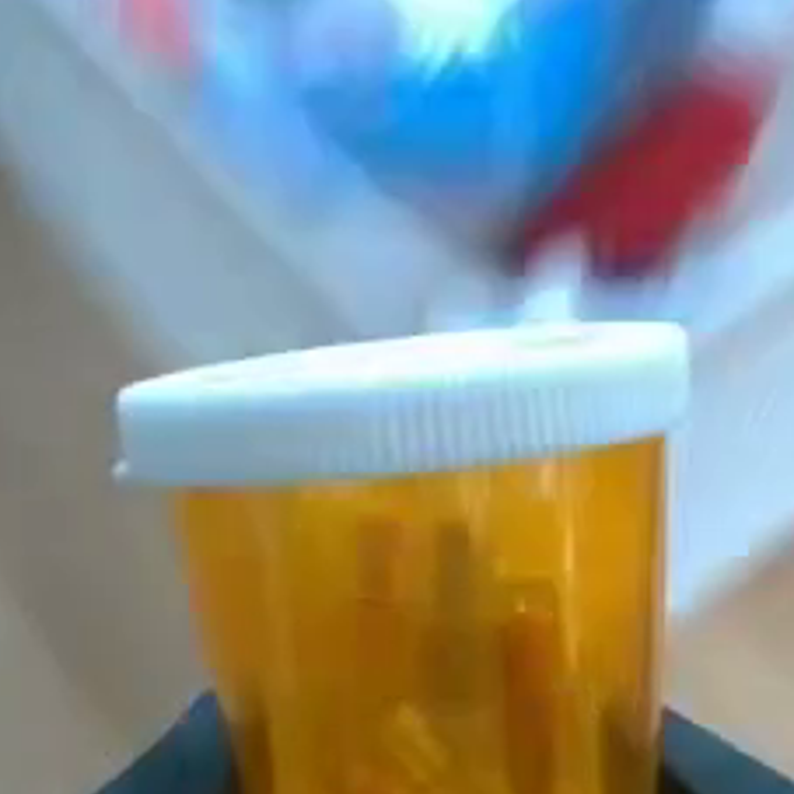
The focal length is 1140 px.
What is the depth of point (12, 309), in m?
0.413
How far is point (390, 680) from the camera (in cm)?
8.1
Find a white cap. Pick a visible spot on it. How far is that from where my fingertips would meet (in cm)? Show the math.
Where the fingertips would meet: at (459, 764), depth ≈ 10.9 cm
White cap: at (438, 400), depth ≈ 7.6 cm
Forward = object depth - fingertip depth = 7.6 - 10.9 = -3.3 cm
Right of the fingertips ≈ -0.5 cm
Down from the fingertips ≈ -3.0 cm
Distance = √(forward² + right² + down²) = √((-3.3)² + (-0.5)² + (-3.0)²) = 4.5 cm
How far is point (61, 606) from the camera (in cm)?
36.0
